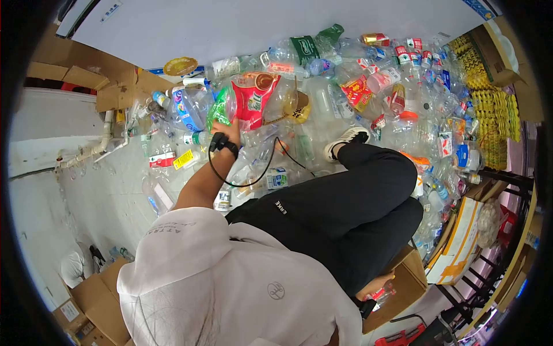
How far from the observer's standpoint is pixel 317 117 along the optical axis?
2.366 feet

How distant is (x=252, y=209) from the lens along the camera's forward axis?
397 millimetres

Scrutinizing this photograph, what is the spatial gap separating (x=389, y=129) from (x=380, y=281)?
636mm

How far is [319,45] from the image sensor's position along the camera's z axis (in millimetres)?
628

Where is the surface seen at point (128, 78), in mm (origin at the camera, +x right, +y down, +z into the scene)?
(-1048, -611, 768)

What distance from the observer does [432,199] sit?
0.760 m

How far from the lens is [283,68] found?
0.673 meters

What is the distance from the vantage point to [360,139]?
2.289 feet

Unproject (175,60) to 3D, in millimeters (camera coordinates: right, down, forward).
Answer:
(-443, -451, 557)

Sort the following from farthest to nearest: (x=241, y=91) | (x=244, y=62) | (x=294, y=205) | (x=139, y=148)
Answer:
1. (x=139, y=148)
2. (x=244, y=62)
3. (x=241, y=91)
4. (x=294, y=205)

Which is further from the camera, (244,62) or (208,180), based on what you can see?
(244,62)

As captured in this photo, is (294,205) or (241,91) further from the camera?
(241,91)

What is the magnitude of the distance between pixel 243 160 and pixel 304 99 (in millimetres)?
375

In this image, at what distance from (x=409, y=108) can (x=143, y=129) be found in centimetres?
145.7

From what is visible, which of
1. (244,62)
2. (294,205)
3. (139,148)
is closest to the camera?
(294,205)

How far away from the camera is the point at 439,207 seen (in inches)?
28.28

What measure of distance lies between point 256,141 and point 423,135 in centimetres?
78.3

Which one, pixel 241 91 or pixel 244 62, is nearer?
pixel 241 91

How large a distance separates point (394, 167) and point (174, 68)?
2.978ft

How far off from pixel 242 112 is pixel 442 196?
1151 millimetres

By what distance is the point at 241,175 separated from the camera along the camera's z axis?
2.642ft

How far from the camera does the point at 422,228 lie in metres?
0.748

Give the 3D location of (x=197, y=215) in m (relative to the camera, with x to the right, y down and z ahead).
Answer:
(-0.092, 0.055, 0.180)
